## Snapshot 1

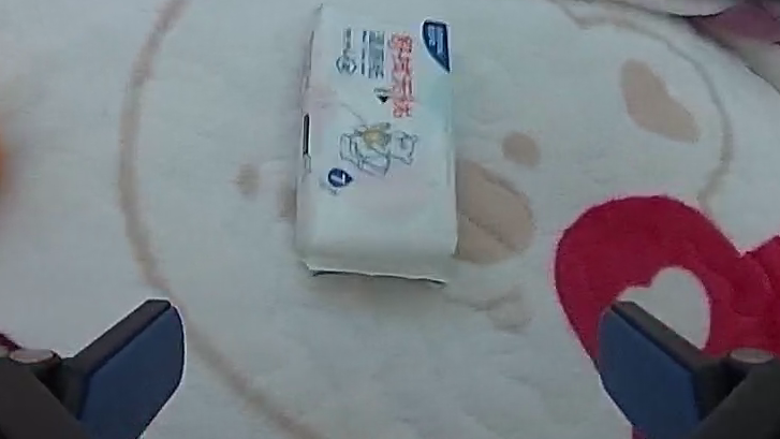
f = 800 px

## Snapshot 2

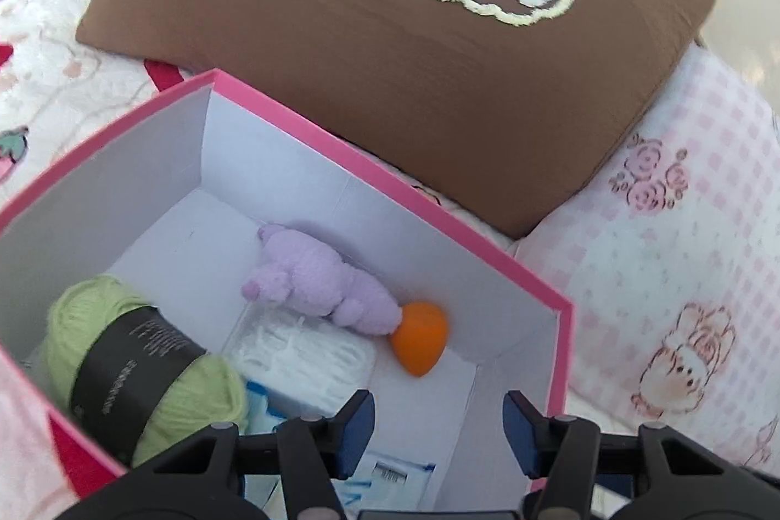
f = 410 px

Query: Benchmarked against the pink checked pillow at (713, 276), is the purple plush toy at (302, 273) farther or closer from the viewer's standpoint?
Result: closer
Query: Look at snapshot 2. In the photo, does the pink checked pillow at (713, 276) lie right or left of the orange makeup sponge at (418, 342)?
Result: right
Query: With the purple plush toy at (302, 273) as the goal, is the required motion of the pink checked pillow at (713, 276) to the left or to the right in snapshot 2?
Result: left
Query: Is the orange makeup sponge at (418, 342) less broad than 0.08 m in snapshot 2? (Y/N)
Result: Y
